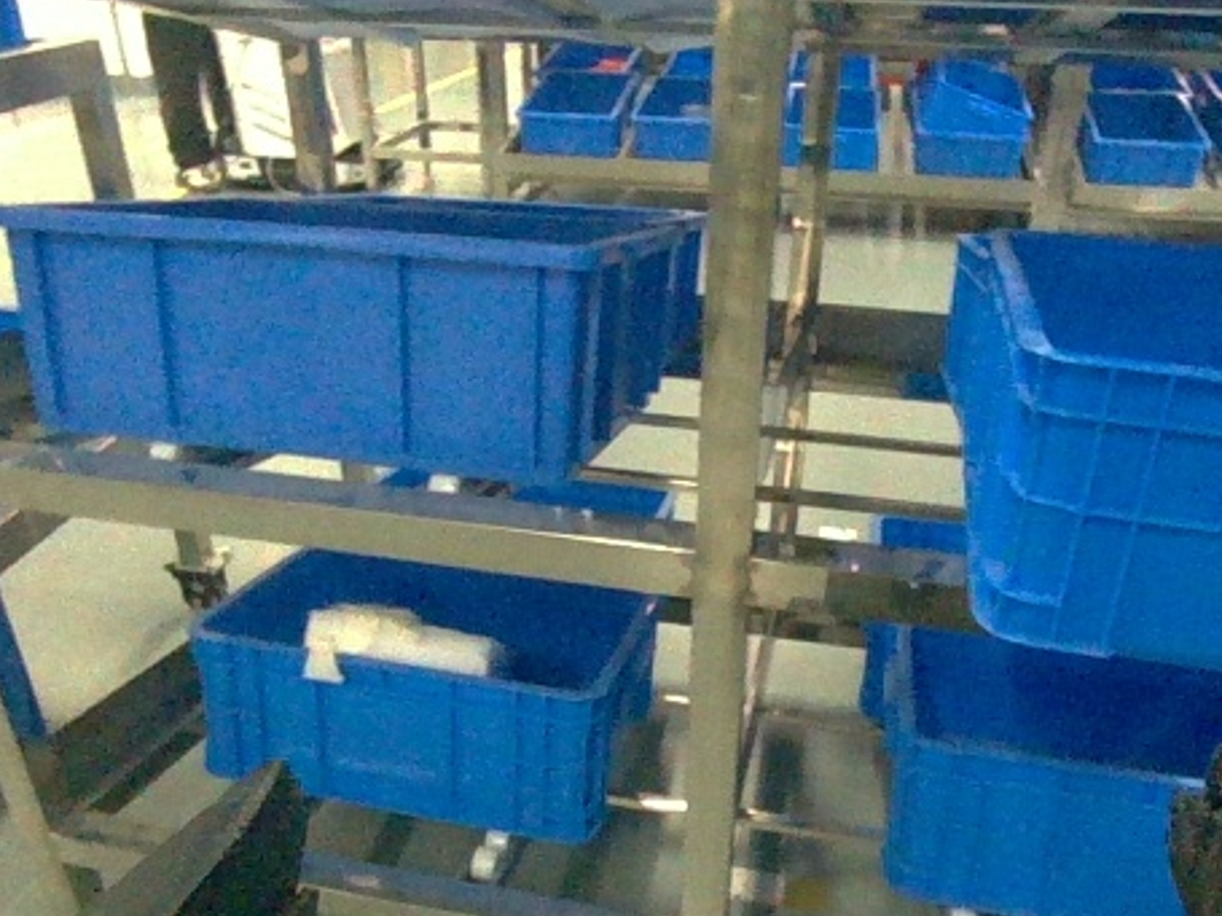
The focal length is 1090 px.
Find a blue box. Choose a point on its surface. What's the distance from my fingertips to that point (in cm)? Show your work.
Where the fingertips would meet: at (752, 775), depth ~ 10.0 cm
Blue box: at (468, 750), depth ~ 101.9 cm
Forward = object depth - fingertip depth = 101.9 - 10.0 = 91.9 cm
Right of the fingertips ~ -18.6 cm
Down from the fingertips ~ 18.5 cm
Distance = sqrt(forward**2 + right**2 + down**2) = sqrt(91.9**2 + (-18.6)**2 + 18.5**2) = 95.6 cm
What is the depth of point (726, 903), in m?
0.894
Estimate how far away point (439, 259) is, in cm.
73.9
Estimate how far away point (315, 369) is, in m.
0.790
